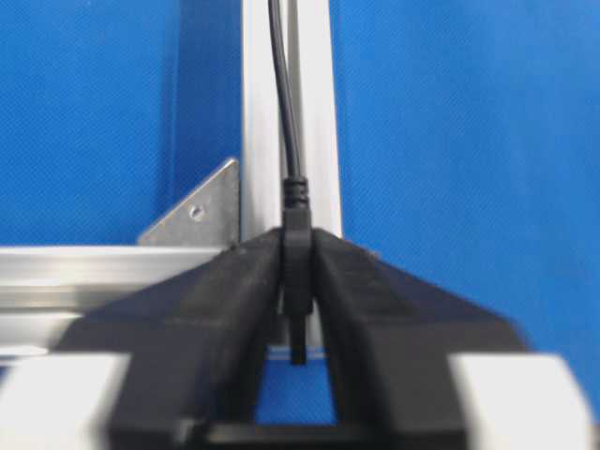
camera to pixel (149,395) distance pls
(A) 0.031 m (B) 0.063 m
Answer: (B) 0.063 m
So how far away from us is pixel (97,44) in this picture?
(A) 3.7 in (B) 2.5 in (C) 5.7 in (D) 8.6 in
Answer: (D) 8.6 in
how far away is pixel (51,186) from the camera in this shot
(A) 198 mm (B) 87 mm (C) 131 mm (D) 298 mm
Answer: (A) 198 mm
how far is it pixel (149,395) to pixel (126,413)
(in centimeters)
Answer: 0.3 cm
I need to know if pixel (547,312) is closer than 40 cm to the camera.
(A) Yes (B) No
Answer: (A) Yes
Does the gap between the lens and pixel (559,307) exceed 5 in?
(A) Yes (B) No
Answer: (A) Yes
